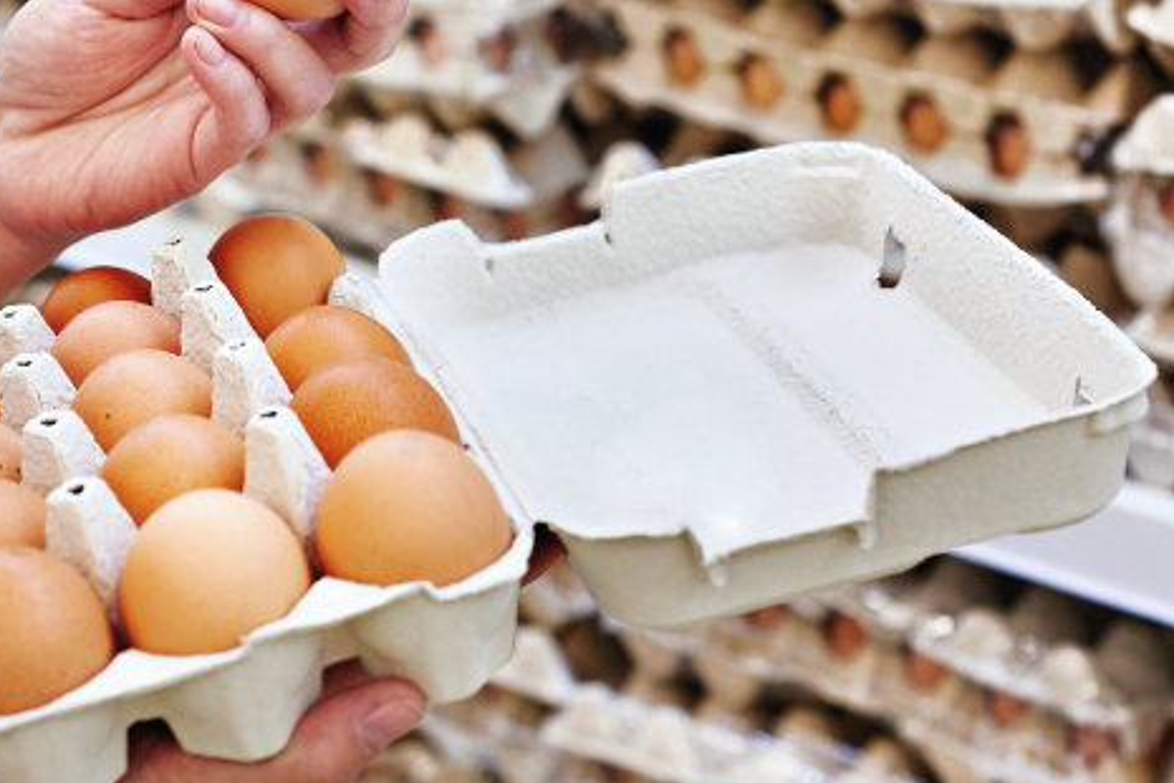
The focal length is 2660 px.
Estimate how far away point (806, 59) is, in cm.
97.2
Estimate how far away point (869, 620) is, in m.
1.001
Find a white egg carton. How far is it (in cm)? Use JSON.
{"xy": [579, 349], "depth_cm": 70.5}
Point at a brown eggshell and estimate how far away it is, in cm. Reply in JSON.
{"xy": [11, 635], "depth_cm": 56.2}
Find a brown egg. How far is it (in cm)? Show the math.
Location: (210, 574)
Edge pixels: (119, 612), (296, 536)
Span in pixels = √((296 - 119)² + (612 - 536)²) = 193 px
Physical span ≈ 4.2 cm
Distance = focal length · physical span / span in pixels = 2660 · 4.2 / 193 = 57.9 cm
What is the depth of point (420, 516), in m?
0.581
